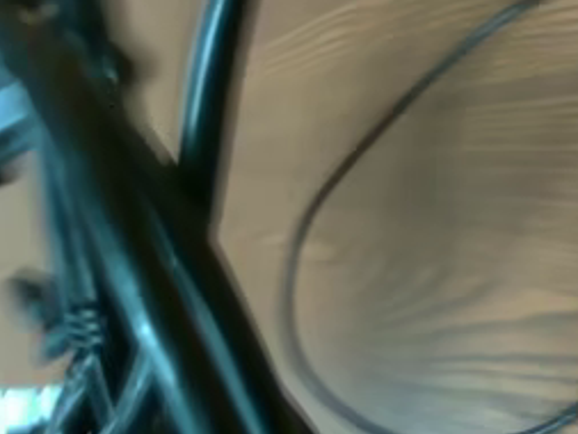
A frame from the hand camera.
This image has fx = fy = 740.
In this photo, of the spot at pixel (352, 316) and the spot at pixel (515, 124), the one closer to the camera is the spot at pixel (515, 124).
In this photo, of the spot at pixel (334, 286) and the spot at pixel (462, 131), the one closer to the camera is the spot at pixel (462, 131).
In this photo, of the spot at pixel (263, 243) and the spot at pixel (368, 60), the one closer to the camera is the spot at pixel (368, 60).
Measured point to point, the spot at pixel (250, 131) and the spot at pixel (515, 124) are forty-one centimetres apart.
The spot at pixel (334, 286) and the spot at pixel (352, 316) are four centimetres apart.
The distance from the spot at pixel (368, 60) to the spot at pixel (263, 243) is twenty-five centimetres.
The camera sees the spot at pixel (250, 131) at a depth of seventy-one centimetres.
